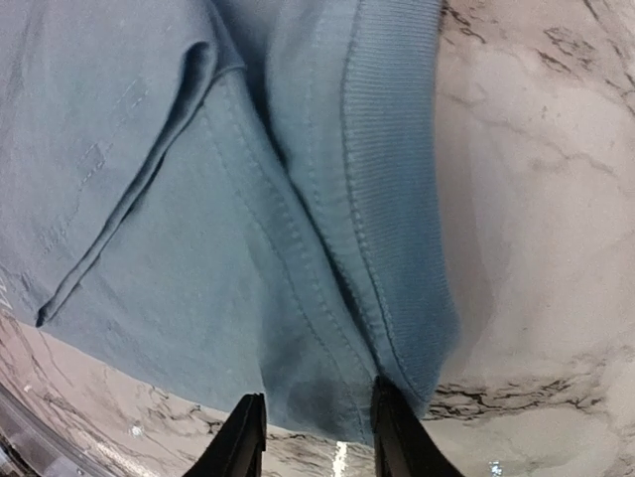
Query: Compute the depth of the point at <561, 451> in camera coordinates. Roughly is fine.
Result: It's 0.09m away.
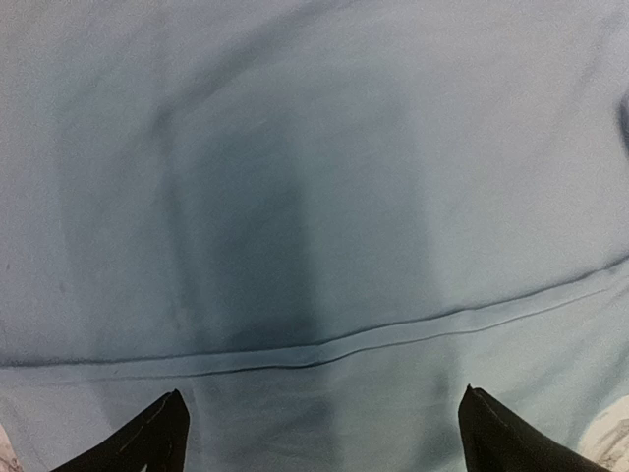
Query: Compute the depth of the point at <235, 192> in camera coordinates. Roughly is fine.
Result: It's 0.12m away.
